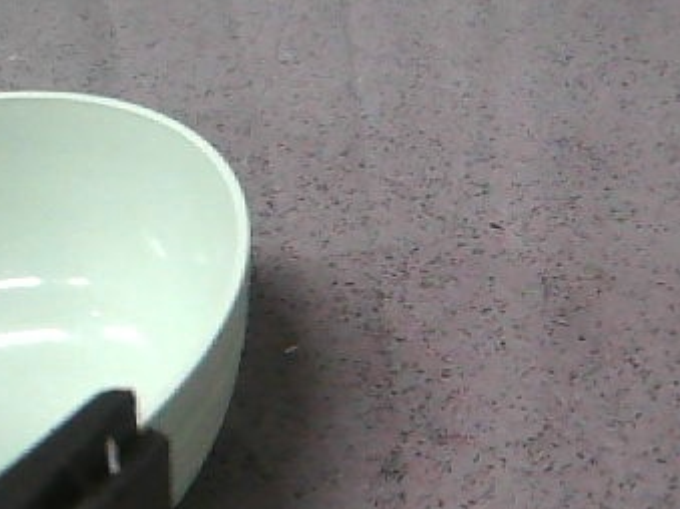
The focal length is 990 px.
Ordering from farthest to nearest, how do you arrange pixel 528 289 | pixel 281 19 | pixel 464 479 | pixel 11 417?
pixel 281 19
pixel 528 289
pixel 11 417
pixel 464 479

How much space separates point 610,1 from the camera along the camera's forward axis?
23.14 inches

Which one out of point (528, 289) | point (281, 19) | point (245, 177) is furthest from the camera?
point (281, 19)

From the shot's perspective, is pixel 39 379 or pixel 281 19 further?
pixel 281 19

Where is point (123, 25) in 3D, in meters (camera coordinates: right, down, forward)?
(-0.134, -0.142, 0.617)

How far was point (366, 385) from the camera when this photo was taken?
37.7 centimetres

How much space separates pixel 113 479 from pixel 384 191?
369 mm

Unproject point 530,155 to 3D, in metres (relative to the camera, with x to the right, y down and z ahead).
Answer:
(0.093, -0.049, 0.477)

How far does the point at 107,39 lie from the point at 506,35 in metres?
0.240

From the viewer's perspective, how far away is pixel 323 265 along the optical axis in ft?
1.416

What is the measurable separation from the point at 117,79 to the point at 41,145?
206mm

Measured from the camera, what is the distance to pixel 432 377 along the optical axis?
377 mm

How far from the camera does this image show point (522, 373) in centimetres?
37.3

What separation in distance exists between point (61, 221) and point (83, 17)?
286 millimetres

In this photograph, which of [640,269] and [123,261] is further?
[640,269]

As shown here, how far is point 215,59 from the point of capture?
0.576 metres

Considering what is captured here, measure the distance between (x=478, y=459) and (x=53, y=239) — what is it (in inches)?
7.07

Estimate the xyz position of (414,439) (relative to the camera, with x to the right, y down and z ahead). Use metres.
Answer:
(0.027, 0.066, 0.356)

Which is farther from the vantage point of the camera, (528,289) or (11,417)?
(528,289)

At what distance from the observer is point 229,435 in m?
0.367

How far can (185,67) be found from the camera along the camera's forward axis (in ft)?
1.871

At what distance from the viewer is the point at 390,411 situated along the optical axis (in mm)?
367

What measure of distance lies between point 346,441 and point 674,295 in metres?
0.148
